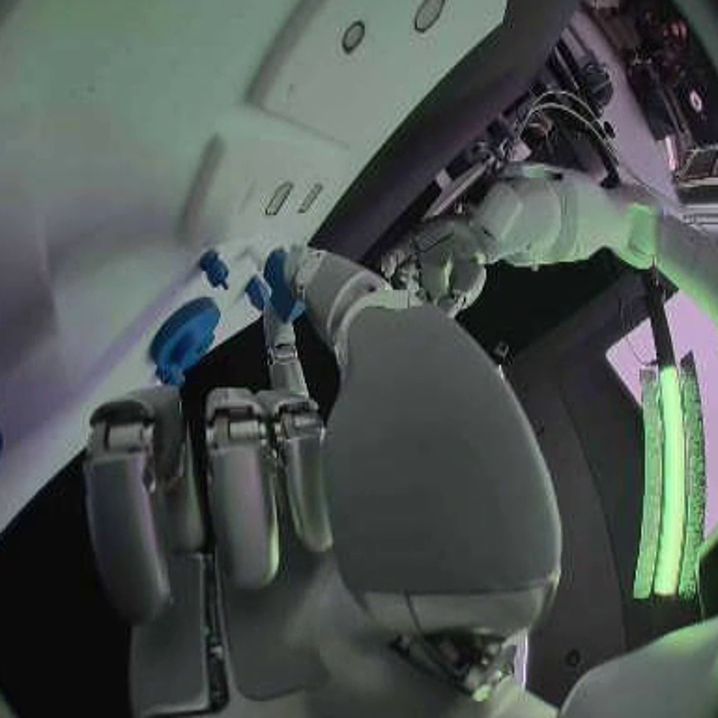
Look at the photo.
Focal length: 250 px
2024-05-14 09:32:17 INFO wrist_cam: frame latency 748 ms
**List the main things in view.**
Robot hand, second robot arm, blue pieces, pale surface, cables, glowing strip

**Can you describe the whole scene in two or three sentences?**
A grey robotic hand with jointed fingers fills much of the foreground, beside a pale surface with some blue pieces near it. Another robot arm reaches in from the upper right, with cables and equipment behind it. A bright glowing strip stands out on the right against the darker surroundings.

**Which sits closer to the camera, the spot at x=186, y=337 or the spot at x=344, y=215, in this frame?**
the spot at x=186, y=337

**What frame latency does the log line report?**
748 ms

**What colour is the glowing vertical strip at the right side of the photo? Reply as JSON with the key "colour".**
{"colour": "green"}

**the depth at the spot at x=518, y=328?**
It's 2448 mm away.

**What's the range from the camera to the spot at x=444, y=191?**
1363 mm or so.

